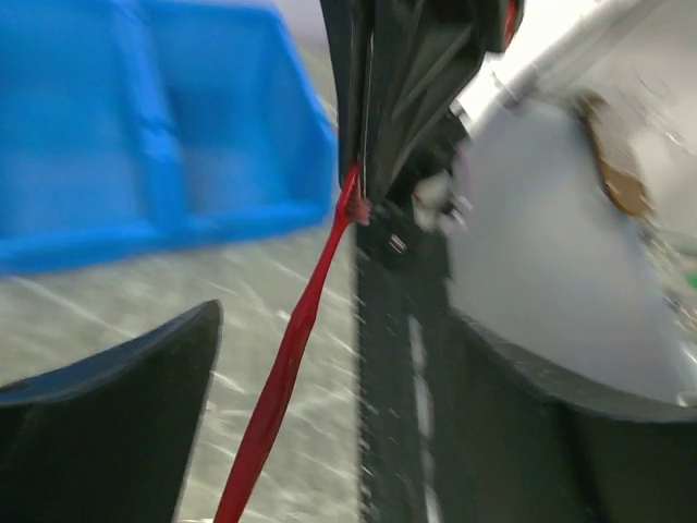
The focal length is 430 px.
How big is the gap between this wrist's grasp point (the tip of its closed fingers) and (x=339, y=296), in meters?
0.30

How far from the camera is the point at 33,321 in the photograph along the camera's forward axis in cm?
34.0

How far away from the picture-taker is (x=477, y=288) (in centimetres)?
51.7

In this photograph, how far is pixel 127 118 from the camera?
0.44 metres

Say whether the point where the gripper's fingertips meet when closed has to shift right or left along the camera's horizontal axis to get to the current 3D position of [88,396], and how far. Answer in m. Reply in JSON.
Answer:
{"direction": "left", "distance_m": 0.040}

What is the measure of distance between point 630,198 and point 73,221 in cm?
79.7

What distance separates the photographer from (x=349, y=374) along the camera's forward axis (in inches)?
16.27

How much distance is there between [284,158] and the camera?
0.48 metres

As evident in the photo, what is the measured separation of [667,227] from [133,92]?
2.750 ft

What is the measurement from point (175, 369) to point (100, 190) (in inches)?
14.43

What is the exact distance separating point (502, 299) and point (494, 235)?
9.4cm

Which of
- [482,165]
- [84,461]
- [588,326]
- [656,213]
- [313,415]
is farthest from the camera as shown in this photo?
[656,213]

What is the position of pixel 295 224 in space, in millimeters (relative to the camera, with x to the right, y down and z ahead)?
(-52, -39, 430)

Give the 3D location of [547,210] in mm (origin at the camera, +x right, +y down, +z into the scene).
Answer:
(300, -80, 636)

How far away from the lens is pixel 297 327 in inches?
7.26

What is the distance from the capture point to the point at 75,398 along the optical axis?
71 mm

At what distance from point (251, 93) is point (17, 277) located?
315 mm

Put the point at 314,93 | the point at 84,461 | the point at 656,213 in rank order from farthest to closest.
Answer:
the point at 656,213 > the point at 314,93 > the point at 84,461

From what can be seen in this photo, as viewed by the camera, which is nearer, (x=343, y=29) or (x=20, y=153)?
(x=343, y=29)

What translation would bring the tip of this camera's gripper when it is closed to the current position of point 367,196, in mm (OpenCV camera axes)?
(15, -46, 31)

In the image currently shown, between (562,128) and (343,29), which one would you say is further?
(562,128)

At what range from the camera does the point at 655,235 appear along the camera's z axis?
707mm

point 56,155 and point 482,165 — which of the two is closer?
point 56,155

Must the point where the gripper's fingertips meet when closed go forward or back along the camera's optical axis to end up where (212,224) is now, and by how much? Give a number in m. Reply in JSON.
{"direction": "forward", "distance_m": 0.227}

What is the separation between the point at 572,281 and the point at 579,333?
7.8cm

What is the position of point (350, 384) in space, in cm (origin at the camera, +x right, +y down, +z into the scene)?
(0.3, 11.5, 40.9)

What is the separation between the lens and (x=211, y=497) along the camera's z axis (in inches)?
12.89
